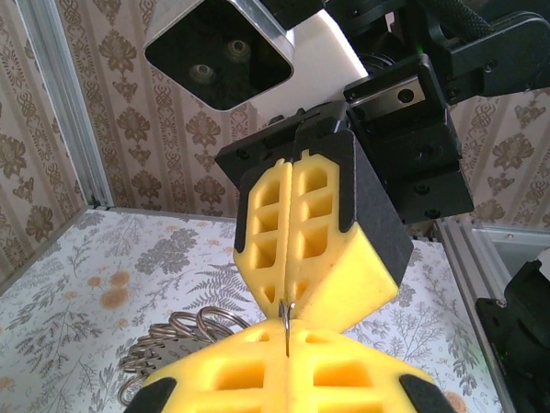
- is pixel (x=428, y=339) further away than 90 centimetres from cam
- No
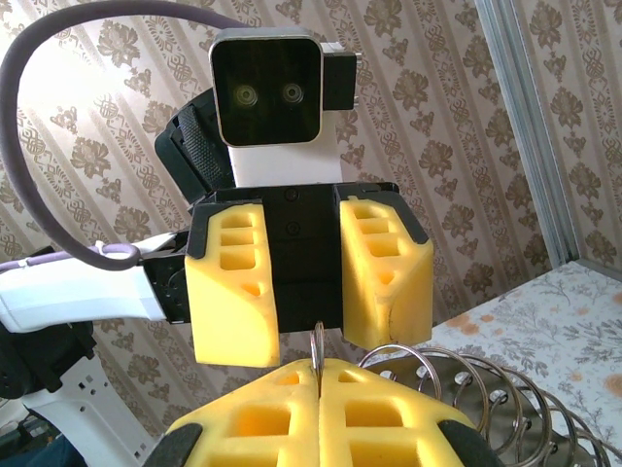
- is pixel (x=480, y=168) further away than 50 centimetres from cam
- Yes
